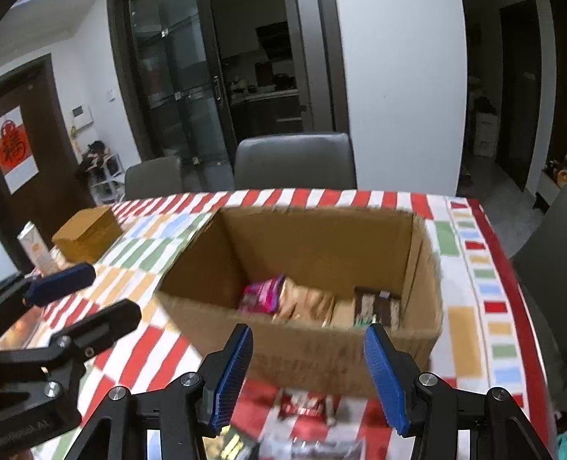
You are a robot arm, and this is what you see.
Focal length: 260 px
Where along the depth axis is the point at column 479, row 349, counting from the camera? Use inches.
9.0 inches

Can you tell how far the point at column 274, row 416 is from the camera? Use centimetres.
22.7 centimetres

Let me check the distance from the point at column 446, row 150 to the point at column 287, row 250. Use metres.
1.204 metres

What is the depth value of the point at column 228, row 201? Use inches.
26.4 inches

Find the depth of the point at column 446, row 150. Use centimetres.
109.0 centimetres

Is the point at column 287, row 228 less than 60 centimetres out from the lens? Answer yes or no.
yes

